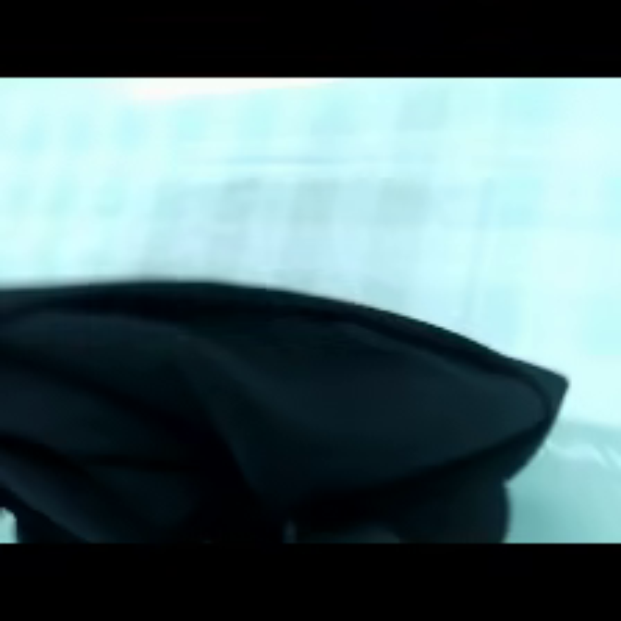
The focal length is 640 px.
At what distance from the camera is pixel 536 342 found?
38.9 cm

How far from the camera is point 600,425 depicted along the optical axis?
1.195 feet

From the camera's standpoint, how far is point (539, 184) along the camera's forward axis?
1.338 ft

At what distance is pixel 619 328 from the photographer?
1.218ft

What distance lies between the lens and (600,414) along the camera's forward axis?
1.199ft

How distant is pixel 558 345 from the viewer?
383 mm

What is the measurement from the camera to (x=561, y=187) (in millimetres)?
401

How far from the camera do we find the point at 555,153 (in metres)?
0.407
